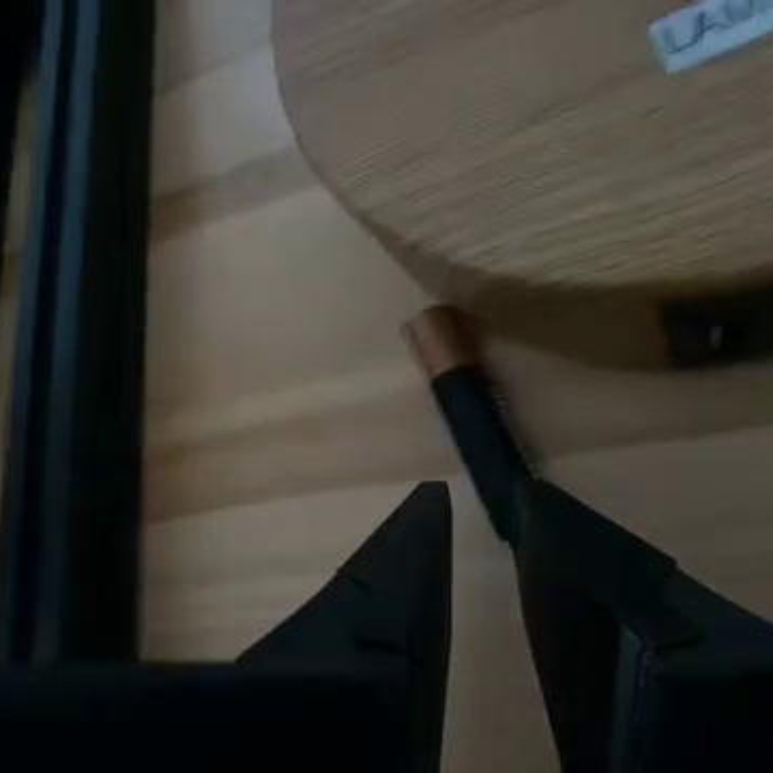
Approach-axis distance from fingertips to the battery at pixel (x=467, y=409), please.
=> approximately 1.7 centimeters
